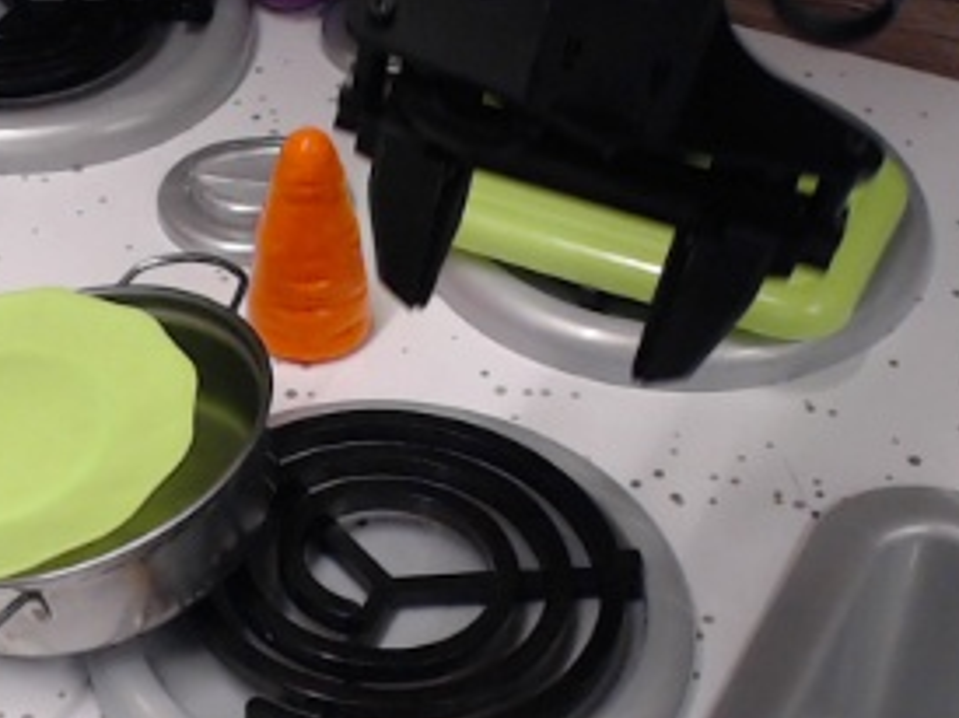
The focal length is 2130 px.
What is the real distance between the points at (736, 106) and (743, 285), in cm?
3.5
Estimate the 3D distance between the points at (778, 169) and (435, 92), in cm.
6.7
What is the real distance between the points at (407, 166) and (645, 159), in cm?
4.6
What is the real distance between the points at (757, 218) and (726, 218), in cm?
0.6
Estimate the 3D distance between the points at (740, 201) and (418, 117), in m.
0.063
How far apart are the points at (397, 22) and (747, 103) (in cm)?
6.7
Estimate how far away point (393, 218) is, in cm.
43.0
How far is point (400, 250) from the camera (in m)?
0.437
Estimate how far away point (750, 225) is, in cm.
39.9
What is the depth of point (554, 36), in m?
0.383
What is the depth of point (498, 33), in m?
0.400
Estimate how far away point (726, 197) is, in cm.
40.7
